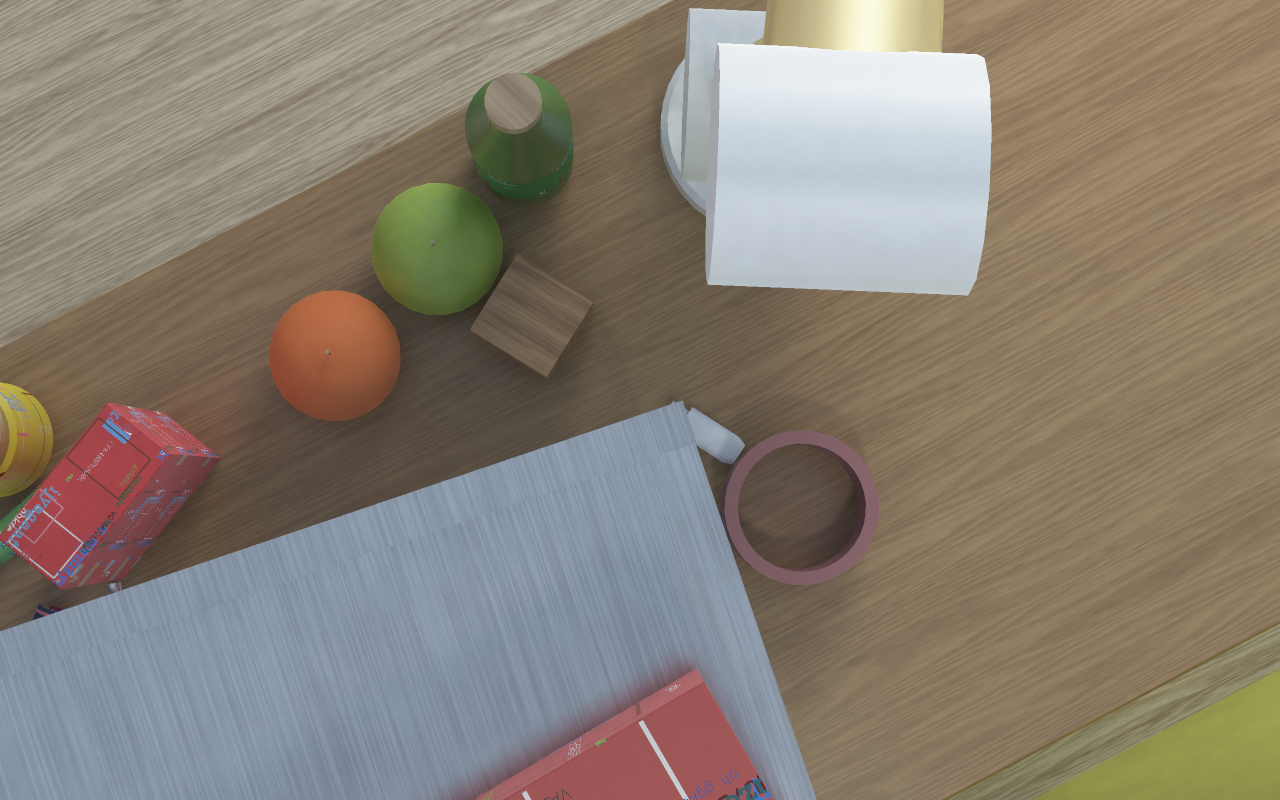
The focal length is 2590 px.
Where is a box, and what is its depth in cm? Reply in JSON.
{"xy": [109, 497], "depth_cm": 138.9}
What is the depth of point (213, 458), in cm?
154.7
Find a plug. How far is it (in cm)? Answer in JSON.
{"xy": [714, 437], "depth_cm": 157.1}
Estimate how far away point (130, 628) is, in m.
0.985
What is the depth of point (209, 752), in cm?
98.5
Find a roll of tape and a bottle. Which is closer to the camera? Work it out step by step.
Roll of tape: pixel (860, 529), depth: about 154.1 cm
Bottle: pixel (520, 138), depth: about 139.0 cm
Comparison: 139.0 < 154.1
Closer: bottle
